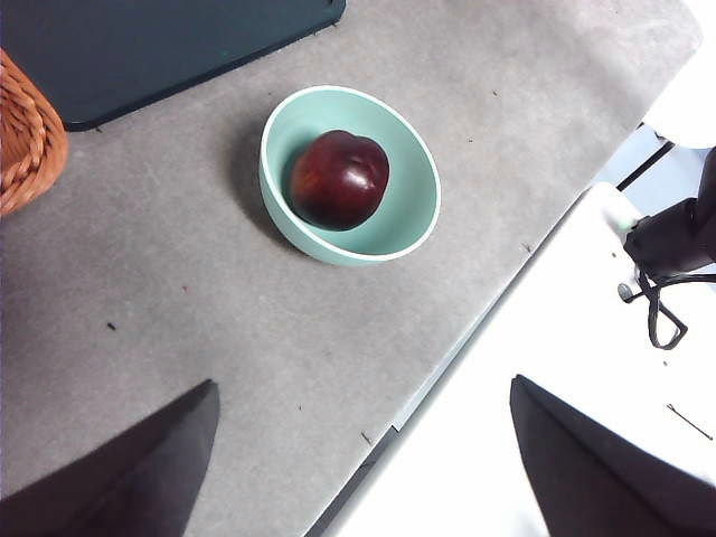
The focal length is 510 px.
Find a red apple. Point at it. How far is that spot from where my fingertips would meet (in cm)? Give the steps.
Where the fingertips would meet: pixel (370, 391), depth ≈ 12.3 cm
Red apple: pixel (339, 176), depth ≈ 30.3 cm
Forward = object depth - fingertip depth = 30.3 - 12.3 = 18.0 cm
Right of the fingertips ≈ -1.7 cm
Down from the fingertips ≈ -8.5 cm
Distance = sqrt(forward^2 + right^2 + down^2) = sqrt(18.0^2 + (-1.7)^2 + (-8.5)^2) = 20.0 cm
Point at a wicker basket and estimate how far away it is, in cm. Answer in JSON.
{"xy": [34, 134], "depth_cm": 22.9}
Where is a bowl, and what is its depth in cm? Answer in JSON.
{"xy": [401, 224], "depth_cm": 34.0}
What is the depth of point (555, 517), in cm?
9.9
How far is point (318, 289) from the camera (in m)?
0.334
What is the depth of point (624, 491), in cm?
7.6
